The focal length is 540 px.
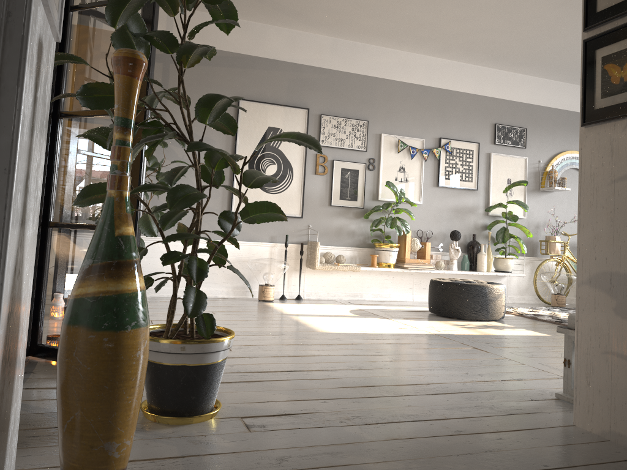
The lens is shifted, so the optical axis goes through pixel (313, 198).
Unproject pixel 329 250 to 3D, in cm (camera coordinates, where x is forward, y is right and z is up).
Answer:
(611, 18, -59)

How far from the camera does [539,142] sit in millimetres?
7212

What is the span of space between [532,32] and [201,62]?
3.53 metres

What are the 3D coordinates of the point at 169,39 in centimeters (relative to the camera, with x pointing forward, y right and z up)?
(192, -51, 56)

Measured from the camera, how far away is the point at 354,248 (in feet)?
20.3

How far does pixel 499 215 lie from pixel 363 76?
2.49 m

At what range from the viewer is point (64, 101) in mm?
2735

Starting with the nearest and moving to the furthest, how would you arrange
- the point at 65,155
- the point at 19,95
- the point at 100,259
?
the point at 19,95
the point at 100,259
the point at 65,155

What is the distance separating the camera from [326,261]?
5970 millimetres

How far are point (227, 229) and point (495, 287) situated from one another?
362cm

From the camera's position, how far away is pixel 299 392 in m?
2.34

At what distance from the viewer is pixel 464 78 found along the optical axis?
6.86 metres

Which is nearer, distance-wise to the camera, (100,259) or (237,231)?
(100,259)

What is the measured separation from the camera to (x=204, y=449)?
5.45 ft

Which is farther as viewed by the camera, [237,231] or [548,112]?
[548,112]

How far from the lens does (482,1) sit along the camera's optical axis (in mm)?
5130

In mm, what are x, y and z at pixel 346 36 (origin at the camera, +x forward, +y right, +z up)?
(6207, 375, 1852)

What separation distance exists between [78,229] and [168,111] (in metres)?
0.96

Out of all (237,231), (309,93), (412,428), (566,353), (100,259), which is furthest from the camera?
(309,93)

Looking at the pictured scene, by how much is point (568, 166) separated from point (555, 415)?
581cm

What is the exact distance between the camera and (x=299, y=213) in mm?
5988

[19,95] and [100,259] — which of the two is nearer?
[19,95]

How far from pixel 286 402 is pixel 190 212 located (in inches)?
145
